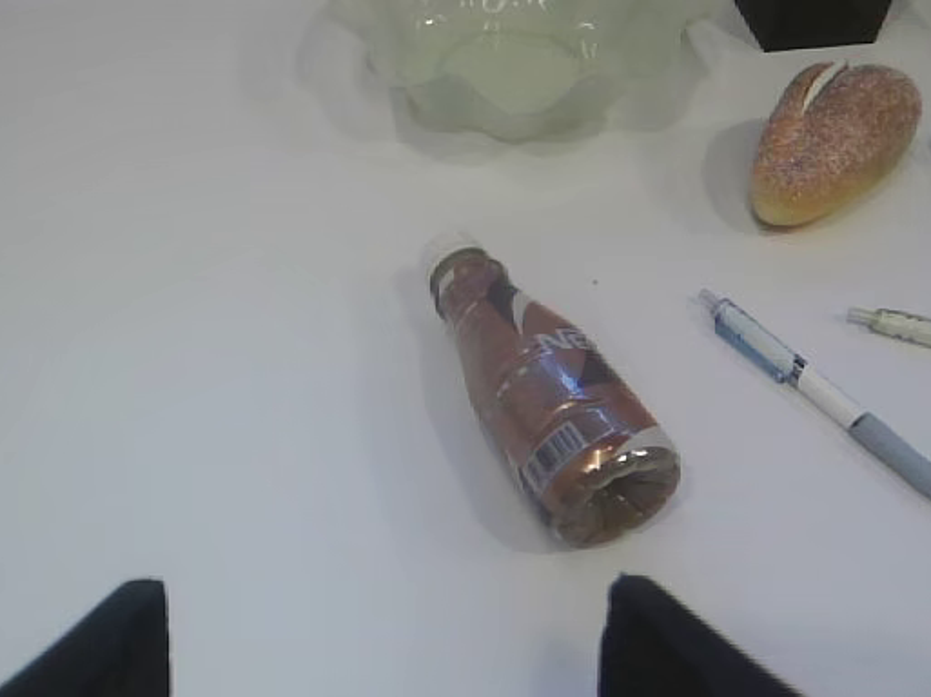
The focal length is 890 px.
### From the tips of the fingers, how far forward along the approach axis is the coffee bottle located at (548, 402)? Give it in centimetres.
21.6 cm

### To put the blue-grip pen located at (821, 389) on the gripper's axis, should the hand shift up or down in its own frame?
Down

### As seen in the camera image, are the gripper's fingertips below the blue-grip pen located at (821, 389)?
Yes

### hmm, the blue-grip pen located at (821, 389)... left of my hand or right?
Right

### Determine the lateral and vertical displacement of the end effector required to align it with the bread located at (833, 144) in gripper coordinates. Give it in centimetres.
21.7 cm right, 3.5 cm up

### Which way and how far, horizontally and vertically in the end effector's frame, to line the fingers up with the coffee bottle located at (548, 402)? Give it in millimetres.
65 mm right, 48 mm down

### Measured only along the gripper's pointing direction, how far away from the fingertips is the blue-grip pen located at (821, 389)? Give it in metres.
0.271 m

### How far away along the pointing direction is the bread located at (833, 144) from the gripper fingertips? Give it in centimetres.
34.5 cm

